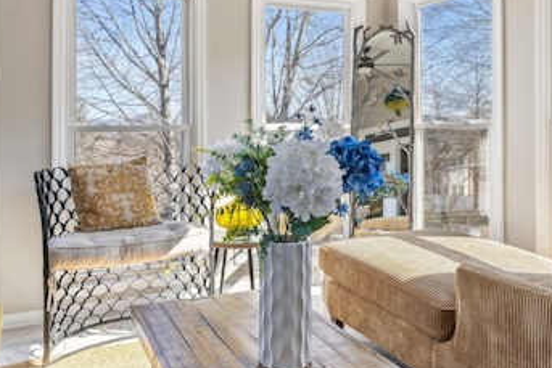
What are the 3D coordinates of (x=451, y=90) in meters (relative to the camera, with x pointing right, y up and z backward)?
(1.18, 0.63, -3.76)

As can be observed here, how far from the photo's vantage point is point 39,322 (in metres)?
3.34

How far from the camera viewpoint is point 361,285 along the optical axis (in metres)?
2.71

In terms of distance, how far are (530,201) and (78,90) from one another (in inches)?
107

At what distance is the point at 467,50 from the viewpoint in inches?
142

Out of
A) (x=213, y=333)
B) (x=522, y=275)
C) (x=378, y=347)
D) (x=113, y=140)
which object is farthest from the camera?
(x=113, y=140)

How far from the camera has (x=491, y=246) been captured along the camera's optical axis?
2.96 meters

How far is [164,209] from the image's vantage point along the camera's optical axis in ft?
12.1

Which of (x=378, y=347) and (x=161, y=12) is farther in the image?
(x=161, y=12)

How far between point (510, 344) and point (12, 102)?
2780 mm

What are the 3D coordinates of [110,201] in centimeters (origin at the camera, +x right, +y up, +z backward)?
(-95, -10, -319)

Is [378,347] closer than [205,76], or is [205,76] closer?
[378,347]

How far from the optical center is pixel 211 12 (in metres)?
3.63

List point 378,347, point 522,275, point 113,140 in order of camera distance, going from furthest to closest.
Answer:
point 113,140
point 378,347
point 522,275

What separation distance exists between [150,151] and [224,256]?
0.83 meters

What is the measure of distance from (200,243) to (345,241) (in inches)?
31.5

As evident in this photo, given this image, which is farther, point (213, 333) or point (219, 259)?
point (219, 259)

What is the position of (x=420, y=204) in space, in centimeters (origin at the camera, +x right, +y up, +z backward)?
(103, -14, -407)

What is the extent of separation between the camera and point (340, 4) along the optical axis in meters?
4.06

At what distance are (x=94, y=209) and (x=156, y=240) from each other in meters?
0.45

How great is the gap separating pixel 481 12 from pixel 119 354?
290 cm

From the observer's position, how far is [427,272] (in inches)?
97.5

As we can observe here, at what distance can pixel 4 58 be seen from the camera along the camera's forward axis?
3106mm
